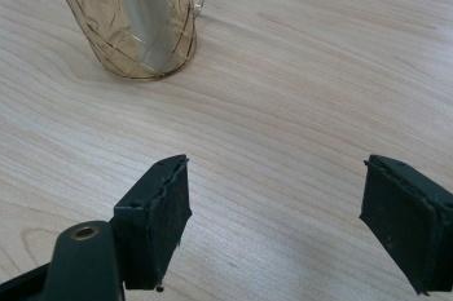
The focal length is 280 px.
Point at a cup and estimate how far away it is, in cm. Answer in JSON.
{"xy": [139, 31], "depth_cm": 16.4}
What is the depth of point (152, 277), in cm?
7.1
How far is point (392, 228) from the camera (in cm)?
8.3
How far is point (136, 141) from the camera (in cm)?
16.5
